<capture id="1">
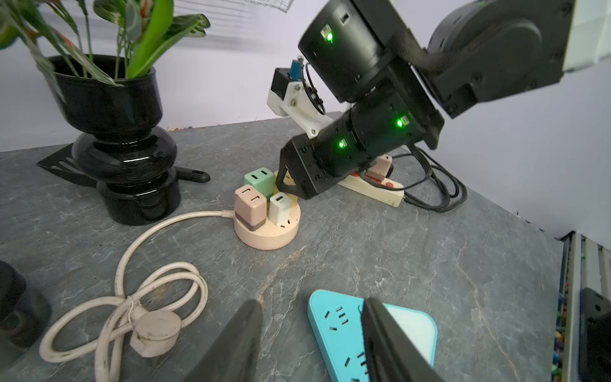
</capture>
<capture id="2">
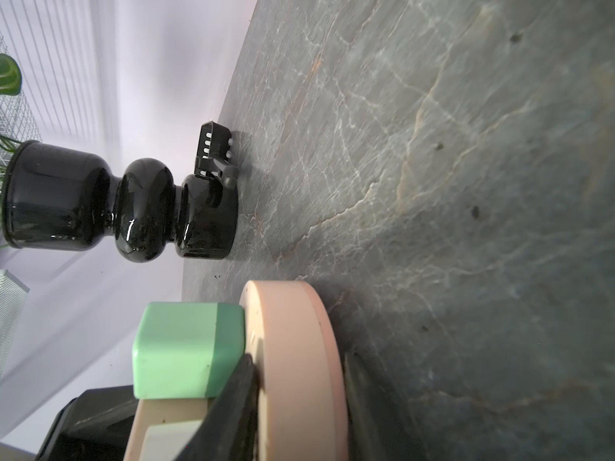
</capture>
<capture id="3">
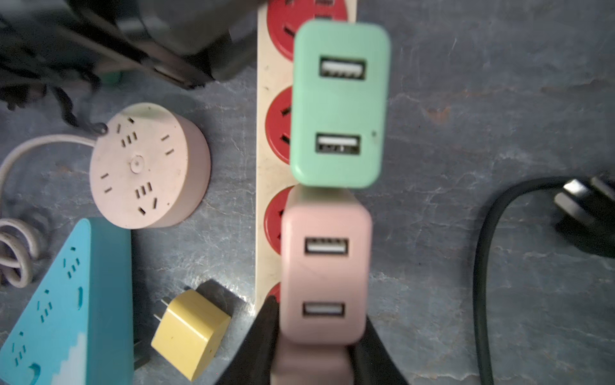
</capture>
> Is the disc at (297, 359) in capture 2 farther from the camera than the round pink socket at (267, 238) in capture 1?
No
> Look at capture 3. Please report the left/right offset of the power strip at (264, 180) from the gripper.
0.022 m left
